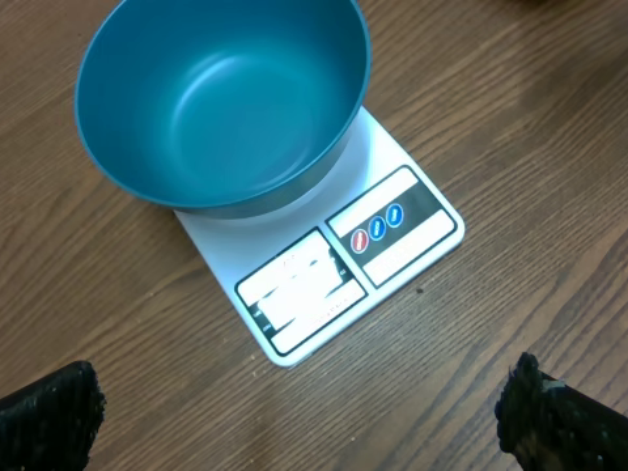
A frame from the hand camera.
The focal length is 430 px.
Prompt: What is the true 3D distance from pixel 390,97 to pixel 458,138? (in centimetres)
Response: Approximately 6.1 centimetres

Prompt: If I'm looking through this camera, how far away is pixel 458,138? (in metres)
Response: Approximately 0.311 metres

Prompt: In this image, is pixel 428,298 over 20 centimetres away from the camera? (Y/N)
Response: Y

